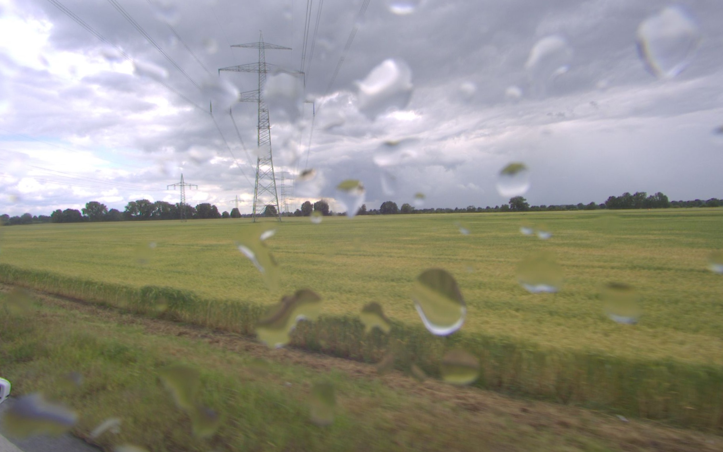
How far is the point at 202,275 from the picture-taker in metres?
13.5

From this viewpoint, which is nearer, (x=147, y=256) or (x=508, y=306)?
(x=508, y=306)

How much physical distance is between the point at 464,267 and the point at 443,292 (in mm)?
6303

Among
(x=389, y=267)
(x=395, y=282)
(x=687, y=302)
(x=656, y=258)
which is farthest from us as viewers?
(x=656, y=258)

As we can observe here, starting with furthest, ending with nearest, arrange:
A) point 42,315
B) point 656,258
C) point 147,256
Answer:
point 147,256 → point 656,258 → point 42,315

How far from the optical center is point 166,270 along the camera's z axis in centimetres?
1456

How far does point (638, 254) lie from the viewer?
763 inches

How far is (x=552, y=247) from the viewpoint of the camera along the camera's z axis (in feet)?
82.0

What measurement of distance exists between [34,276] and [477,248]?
22339mm

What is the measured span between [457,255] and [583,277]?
8172 millimetres

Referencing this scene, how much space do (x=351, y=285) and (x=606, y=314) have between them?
6.22m

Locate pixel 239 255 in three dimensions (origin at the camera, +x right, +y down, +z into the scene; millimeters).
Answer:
(-6899, 1632, 21903)

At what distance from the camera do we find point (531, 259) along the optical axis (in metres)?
18.4

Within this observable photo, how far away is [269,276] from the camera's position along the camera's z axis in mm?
13155

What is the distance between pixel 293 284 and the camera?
37.1 ft

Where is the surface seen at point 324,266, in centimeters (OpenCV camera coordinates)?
(-152, 163, 1609)

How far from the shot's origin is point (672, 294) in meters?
9.64

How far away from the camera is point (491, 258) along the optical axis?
1900 centimetres

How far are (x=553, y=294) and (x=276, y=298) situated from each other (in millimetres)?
6911

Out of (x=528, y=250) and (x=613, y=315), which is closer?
(x=613, y=315)

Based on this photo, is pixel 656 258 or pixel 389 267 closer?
pixel 389 267

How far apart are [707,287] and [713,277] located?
2.69m

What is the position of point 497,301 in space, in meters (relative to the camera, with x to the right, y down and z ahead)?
(3.02, 1.63, 8.73)
